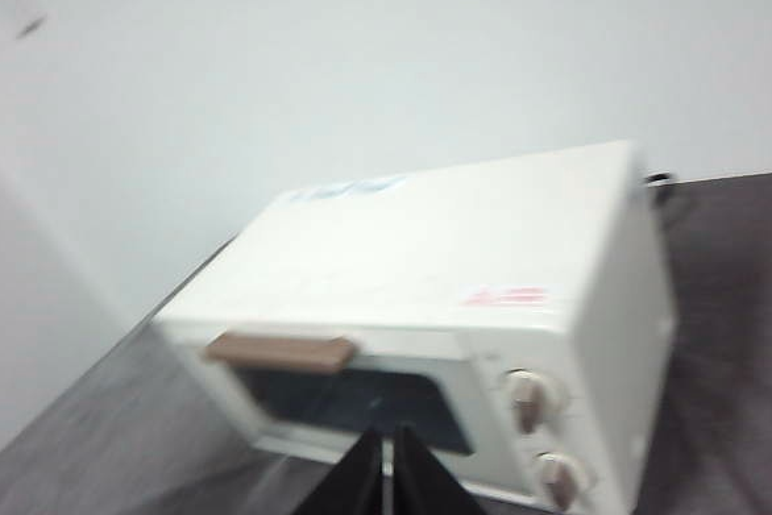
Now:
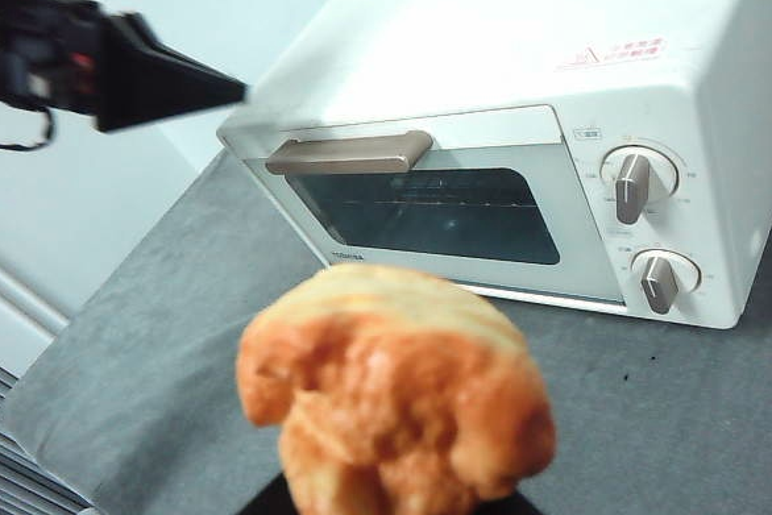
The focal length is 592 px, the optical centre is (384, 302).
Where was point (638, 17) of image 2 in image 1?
[526, 265]
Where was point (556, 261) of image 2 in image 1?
[470, 453]
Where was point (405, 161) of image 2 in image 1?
[332, 365]
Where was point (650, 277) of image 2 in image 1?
[551, 478]
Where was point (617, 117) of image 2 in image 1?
[512, 349]
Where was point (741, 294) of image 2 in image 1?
[629, 494]
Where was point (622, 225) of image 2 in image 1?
[522, 432]
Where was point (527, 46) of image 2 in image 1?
[439, 276]
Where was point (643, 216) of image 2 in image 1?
[539, 426]
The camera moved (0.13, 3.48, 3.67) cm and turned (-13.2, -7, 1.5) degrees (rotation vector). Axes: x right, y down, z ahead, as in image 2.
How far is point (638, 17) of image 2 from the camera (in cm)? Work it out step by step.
Match in image 1: (526, 265)
Lens distortion: small
Without the rotation = (526, 265) rotated by (13.2, 7, -1.5) degrees = (611, 114)
Shift in y = 114 - 17 = 97 px
Pixels from centre = 114 - 302 = -188 px
Depth = (focal length * move down - pixels from centre * move ahead) / shift = (592 * 3.48 - (-188) * 3.67) / 97 = (2060.16 - (-689.96)) / 97 = 2750.12 / 97 = 28.4 cm
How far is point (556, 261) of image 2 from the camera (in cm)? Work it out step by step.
Match in image 1: (470, 453)
Lens distortion: small
Without the rotation = (470, 453) rotated by (13.2, 7, -1.5) degrees = (544, 312)
Shift in y = 312 - 261 = 51 px
Pixels from centre = 312 - 302 = 10 px
Depth = (focal length * move down - pixels from centre * move ahead) / shift = (592 * 3.48 - 10 * 3.67) / 51 = (2060.16 - 36.7) / 51 = 2023.46 / 51 = 39.7 cm
